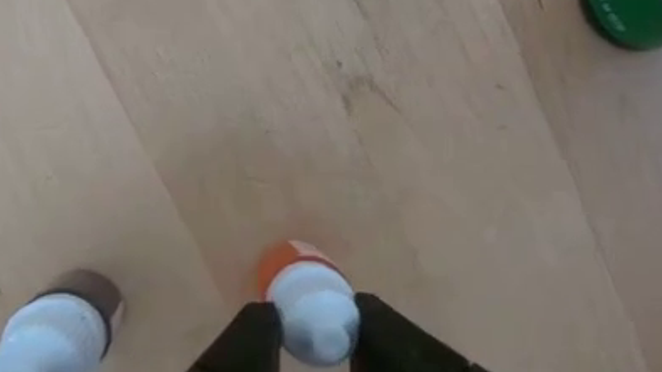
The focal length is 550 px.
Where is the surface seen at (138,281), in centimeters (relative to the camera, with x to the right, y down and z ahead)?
(-4.4, 2.2, 12.1)

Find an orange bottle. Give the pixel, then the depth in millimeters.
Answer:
[307, 308], 94 millimeters

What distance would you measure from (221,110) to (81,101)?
3.1 centimetres

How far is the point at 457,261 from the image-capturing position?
140mm

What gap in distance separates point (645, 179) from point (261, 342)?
11.8cm

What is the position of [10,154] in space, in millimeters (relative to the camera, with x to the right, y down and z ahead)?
(-71, -7, 114)

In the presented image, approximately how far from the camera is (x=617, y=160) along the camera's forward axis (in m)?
0.150

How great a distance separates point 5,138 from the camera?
4.48 inches

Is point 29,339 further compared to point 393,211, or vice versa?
point 393,211

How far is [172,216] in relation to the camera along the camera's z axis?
12.3cm

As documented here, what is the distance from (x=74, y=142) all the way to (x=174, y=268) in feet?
0.119

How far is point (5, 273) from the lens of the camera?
114mm

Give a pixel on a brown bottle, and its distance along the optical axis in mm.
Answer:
[61, 337], 83 mm

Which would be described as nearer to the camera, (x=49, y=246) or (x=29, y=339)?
(x=29, y=339)

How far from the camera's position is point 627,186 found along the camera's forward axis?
0.494ft

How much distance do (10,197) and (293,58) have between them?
7.2cm

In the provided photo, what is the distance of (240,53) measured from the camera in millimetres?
126

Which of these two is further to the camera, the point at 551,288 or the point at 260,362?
the point at 551,288

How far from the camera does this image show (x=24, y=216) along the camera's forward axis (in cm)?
11.5
